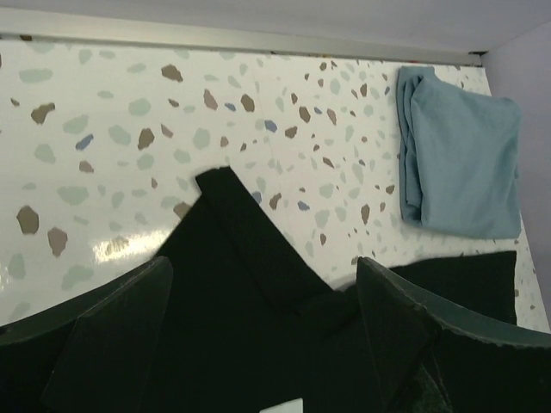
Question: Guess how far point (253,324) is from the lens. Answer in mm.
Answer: 309 mm

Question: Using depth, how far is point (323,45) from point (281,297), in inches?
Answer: 12 in

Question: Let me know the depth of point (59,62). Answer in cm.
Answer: 26 cm

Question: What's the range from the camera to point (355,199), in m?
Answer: 0.40 m

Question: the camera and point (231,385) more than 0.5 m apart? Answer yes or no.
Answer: no

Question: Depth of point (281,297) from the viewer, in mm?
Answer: 328 mm

